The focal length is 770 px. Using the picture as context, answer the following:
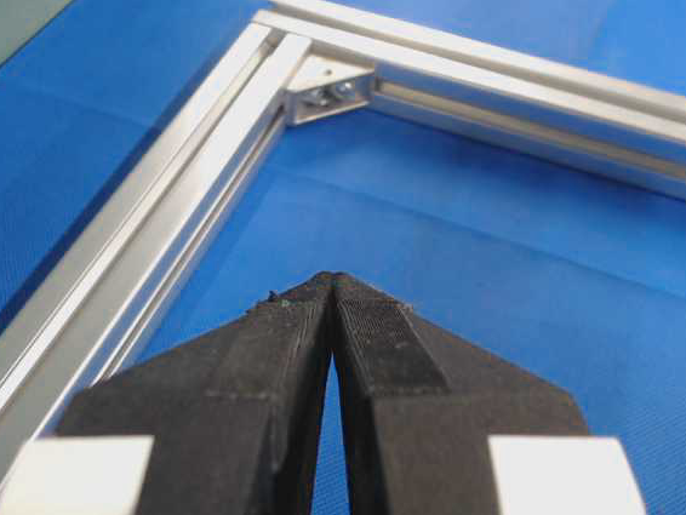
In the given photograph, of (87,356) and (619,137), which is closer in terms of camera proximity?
(87,356)

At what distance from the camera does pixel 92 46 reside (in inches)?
15.26

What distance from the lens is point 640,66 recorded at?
0.404 m

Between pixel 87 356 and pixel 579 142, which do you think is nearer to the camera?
pixel 87 356

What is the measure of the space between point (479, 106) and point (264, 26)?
10.9 centimetres

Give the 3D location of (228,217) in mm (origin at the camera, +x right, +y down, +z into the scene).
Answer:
(-47, -16, 316)

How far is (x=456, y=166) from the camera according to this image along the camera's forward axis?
34.4 cm

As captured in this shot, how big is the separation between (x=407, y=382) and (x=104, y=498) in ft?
0.111

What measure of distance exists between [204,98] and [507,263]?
0.482 feet

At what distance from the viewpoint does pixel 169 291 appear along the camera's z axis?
27.9 cm

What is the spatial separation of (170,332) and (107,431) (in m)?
0.208

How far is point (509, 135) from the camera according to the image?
1.142 feet

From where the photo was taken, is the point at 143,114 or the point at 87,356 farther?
the point at 143,114

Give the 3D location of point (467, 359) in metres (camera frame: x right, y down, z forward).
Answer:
(0.015, 0.012, 0.091)

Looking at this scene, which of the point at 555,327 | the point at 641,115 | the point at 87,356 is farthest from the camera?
the point at 641,115

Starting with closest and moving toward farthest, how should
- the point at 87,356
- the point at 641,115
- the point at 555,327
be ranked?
the point at 87,356
the point at 555,327
the point at 641,115

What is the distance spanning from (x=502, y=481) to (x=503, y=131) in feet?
0.973

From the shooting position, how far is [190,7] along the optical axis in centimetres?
41.6

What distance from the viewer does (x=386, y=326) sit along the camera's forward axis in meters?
0.109

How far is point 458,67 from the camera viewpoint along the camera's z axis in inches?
13.83

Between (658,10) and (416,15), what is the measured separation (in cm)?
14.1

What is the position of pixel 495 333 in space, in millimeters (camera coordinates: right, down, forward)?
(55, 28, 281)

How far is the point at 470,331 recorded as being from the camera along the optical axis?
0.282 meters
